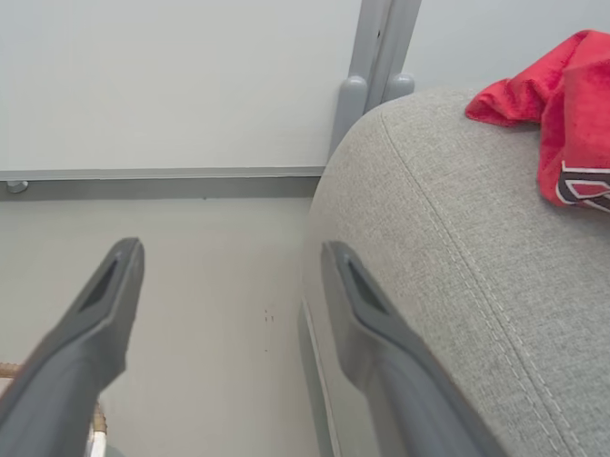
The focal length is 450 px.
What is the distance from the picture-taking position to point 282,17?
1.915 feet

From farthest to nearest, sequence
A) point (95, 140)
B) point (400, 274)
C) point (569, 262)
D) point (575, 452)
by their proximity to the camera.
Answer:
point (95, 140), point (400, 274), point (569, 262), point (575, 452)

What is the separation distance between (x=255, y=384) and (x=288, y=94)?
40.5cm

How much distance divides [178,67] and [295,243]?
1.055ft

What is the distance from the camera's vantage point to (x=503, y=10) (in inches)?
25.14

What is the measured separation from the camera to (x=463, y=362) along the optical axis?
0.246 metres

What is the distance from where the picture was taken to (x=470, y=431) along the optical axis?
0.221 feet

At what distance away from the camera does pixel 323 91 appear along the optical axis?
26.20 inches

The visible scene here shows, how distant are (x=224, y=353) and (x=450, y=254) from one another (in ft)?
1.196

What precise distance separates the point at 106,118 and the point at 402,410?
0.662m

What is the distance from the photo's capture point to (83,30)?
0.536 meters

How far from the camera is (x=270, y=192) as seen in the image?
806 millimetres

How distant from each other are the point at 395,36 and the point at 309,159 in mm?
218

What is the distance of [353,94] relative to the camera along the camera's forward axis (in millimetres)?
663

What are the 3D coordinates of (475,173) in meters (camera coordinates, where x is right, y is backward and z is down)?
(0.108, -0.314, -0.036)

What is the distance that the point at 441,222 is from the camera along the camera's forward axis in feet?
0.979

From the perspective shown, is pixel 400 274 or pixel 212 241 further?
pixel 212 241

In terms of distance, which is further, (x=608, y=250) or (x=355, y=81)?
(x=355, y=81)

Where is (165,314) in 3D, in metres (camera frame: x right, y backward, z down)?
(-0.189, -0.589, 0.119)

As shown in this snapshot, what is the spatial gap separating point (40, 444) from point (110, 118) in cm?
65.2

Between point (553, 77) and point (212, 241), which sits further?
point (212, 241)

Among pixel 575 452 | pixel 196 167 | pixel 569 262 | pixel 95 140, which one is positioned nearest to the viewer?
pixel 575 452

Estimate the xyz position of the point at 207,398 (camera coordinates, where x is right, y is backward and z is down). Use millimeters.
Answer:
(-113, -515, 200)
